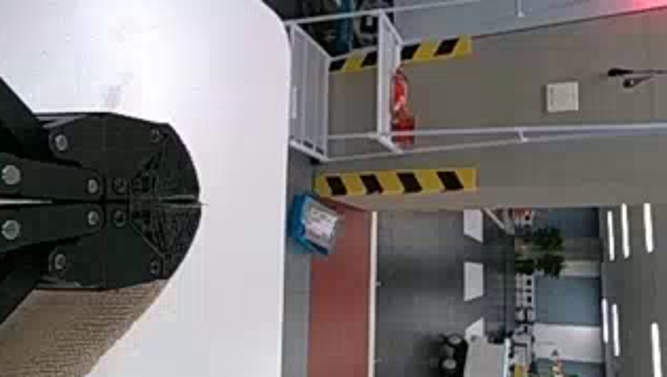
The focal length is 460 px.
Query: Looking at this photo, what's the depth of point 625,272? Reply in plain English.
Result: Point 625,272 has a depth from the camera of 356.6 in.
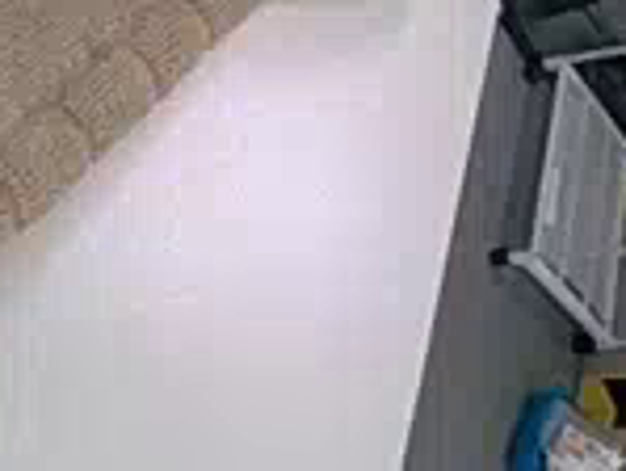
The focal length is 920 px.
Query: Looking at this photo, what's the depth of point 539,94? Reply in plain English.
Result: Point 539,94 has a depth from the camera of 85.4 in.
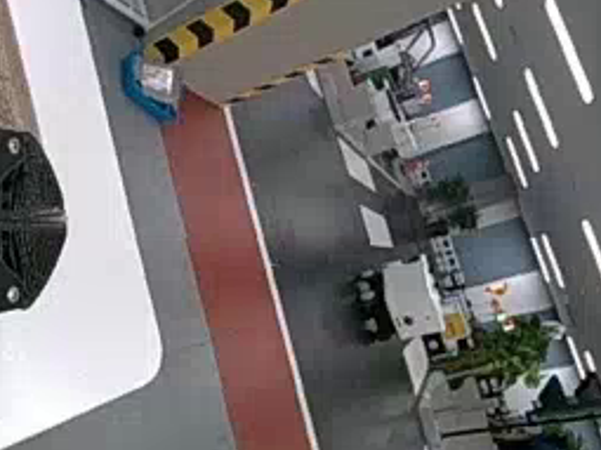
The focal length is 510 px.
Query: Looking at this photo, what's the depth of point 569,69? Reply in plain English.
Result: Point 569,69 has a depth from the camera of 239.1 in.
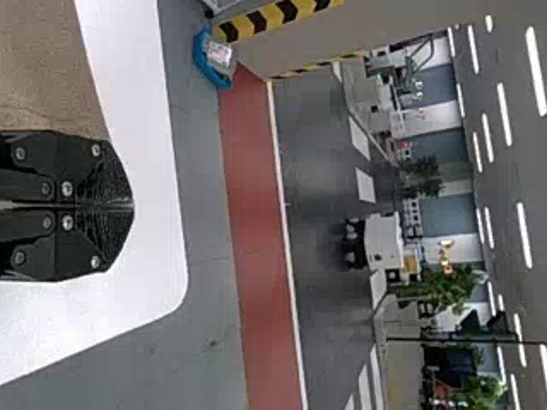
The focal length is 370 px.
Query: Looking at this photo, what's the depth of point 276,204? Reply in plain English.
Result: Point 276,204 has a depth from the camera of 112.4 in.
